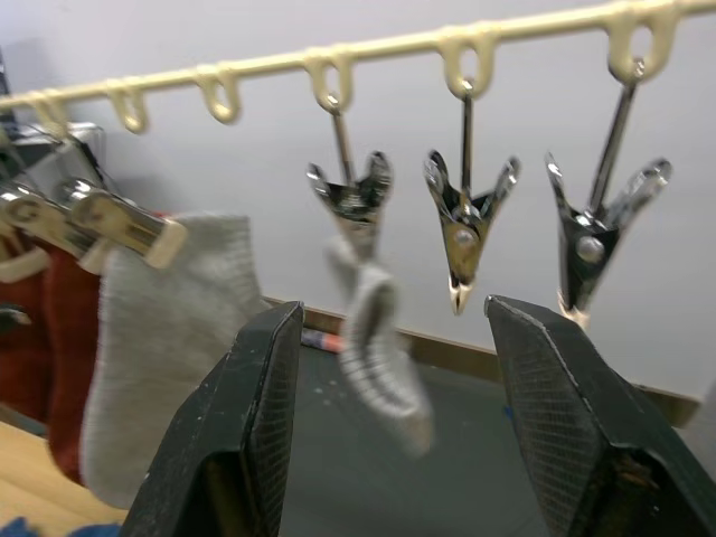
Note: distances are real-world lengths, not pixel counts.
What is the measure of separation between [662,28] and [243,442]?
0.217 meters

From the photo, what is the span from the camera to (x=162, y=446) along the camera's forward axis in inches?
2.56

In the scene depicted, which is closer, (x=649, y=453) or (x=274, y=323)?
(x=649, y=453)

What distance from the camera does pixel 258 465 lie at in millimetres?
63

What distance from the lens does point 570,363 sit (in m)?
0.070

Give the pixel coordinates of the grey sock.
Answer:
(380,341)

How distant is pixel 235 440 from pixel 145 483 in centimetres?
1.4

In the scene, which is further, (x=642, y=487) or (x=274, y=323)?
(x=274, y=323)

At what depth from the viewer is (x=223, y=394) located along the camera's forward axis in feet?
0.227

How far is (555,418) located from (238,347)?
56 millimetres

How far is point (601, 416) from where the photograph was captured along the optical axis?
0.203ft

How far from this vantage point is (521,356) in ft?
0.285

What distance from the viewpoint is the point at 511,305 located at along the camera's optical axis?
95 mm

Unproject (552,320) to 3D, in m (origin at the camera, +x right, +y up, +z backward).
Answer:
(0.036, -0.010, -0.081)

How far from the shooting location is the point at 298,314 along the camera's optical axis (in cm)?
9.8

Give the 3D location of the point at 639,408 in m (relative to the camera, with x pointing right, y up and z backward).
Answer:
(0.041, -0.021, -0.063)
